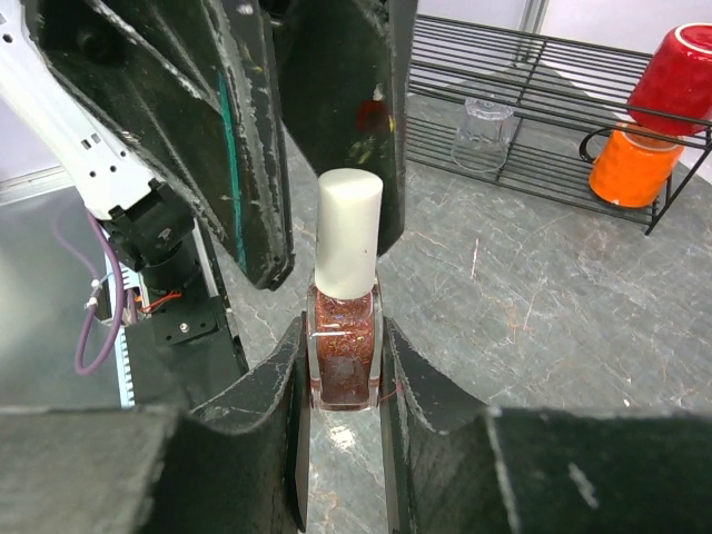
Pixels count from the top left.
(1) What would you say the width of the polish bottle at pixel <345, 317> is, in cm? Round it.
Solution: Around 2 cm
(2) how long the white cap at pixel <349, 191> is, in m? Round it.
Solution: Around 0.03 m
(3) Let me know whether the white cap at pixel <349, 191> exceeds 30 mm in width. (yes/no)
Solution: No
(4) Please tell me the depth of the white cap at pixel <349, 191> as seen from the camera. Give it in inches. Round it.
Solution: Around 4 in
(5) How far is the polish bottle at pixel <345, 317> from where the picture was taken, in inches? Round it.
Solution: Around 4 in
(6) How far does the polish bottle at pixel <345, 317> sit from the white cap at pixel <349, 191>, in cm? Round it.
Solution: Around 3 cm
